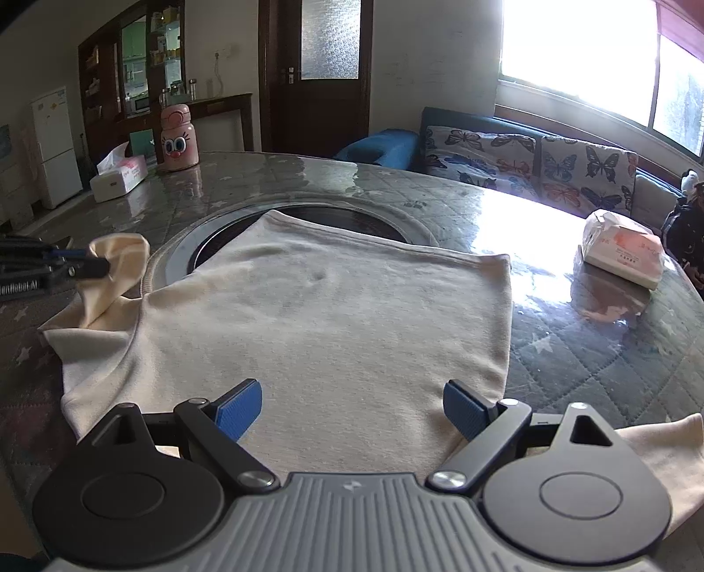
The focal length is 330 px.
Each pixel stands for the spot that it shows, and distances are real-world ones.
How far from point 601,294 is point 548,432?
1.038 ft

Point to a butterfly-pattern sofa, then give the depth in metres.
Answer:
(528, 154), 1.433 metres

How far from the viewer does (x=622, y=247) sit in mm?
302

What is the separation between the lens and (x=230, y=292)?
0.897ft

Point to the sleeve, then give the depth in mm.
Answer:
(119, 259), 214 mm

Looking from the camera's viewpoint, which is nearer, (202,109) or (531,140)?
(531,140)

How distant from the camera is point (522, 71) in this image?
1792 millimetres

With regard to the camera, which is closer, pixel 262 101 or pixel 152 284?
pixel 152 284

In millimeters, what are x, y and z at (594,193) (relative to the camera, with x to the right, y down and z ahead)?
(1304, -600, 1323)

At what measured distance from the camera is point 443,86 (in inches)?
62.20

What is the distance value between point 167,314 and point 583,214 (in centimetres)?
185.7

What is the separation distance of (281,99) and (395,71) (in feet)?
3.257

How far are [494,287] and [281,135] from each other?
2.533 m

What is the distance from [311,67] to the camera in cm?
204.3

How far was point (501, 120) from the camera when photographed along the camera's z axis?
1.544 m

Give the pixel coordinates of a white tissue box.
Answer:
(119, 175)

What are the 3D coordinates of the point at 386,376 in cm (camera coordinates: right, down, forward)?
(2.2, 4.5, 20.2)

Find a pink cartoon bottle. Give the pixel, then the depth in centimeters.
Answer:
(177, 138), 57.0 centimeters

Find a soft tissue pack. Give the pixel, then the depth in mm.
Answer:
[625,249], 301 mm

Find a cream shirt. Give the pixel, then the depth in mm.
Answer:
(342,317), 249 mm

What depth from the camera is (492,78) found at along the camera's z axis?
145.9 cm

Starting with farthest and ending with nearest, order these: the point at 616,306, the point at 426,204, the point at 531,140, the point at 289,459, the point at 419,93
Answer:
the point at 419,93 → the point at 531,140 → the point at 426,204 → the point at 616,306 → the point at 289,459

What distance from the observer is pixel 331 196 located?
17.88 inches
